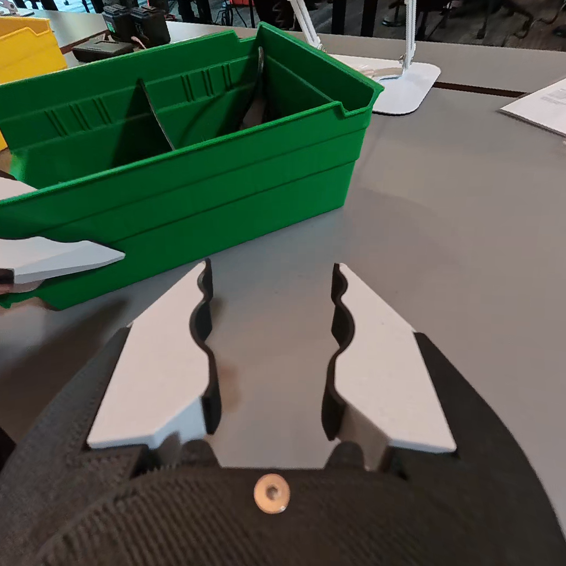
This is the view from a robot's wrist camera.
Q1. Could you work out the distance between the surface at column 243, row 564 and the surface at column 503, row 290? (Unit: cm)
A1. Roughly 24.9 cm.

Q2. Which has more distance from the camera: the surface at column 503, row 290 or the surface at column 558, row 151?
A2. The surface at column 558, row 151.

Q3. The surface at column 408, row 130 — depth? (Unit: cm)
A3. Roughly 36.5 cm.

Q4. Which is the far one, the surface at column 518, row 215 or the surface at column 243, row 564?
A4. The surface at column 518, row 215.

